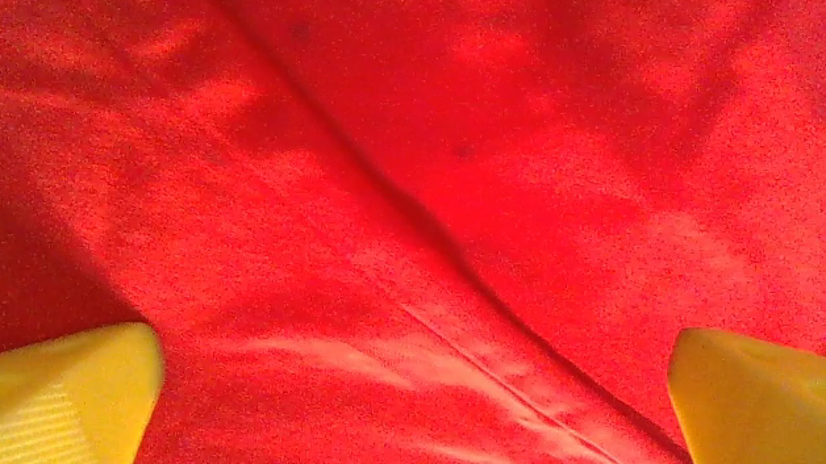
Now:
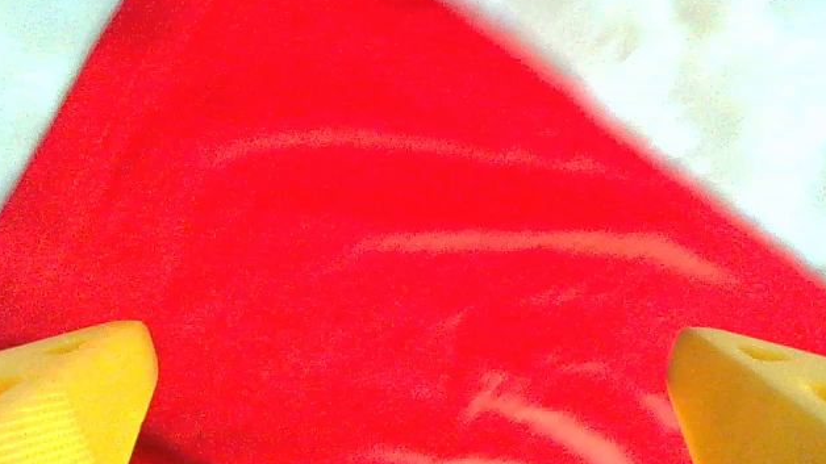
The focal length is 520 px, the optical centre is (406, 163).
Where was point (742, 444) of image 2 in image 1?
on the gripper
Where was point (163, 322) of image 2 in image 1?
[147, 205]
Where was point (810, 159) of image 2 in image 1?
out of view
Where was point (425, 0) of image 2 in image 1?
out of view
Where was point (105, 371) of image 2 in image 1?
on the gripper
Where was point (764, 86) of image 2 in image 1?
out of view
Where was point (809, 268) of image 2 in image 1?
out of view
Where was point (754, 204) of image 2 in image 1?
out of view
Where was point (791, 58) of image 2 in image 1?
out of view
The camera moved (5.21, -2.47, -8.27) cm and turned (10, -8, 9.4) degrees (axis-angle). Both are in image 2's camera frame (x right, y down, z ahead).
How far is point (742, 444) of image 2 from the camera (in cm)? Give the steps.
In image 1: it moves with the camera, so can't triangulate
Estimated depth ≈ 7.5 cm
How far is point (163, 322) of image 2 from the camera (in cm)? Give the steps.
In image 1: (147, 205)
Lens distortion: small
Without the rotation = (147, 205) rotated by (-10, 8, -9.4) degrees = (242, 329)
Disparity in x = 242 − 163 = 79 px
Pixels from centre = 242 − 406 = -164 px
Depth = (focal length × move right − pixels from centre × move ahead) / disparity = (520 × 5.21 − (-164) × (-8.27)) / 79 = (2709.2 − 1356.28) / 79 = 1352.92 / 79 = 17.1 cm
